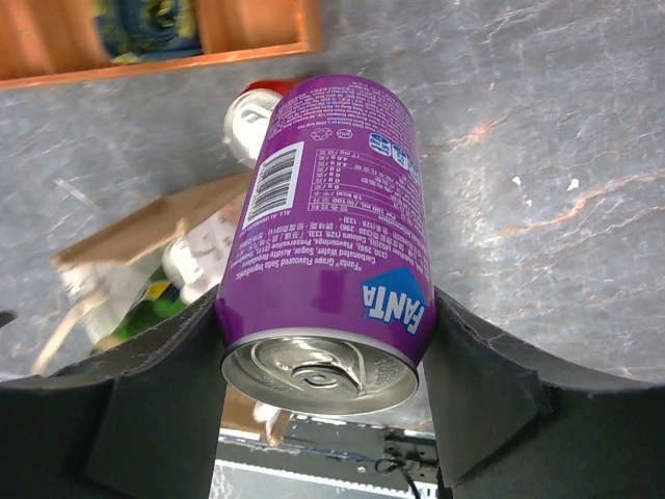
1. Figure out the length of the purple Fanta can at x=326, y=312. Tell me briefly.
11.9 centimetres end to end.
2. Can you estimate how wide the purple Fanta can at x=326, y=312 actually is? Tell me briefly.
Probably around 5.7 centimetres.
3. How far does the purple Fanta can at x=326, y=312 lie from the point of view of this shot? Answer in a sentence.
It's about 9.3 centimetres away.
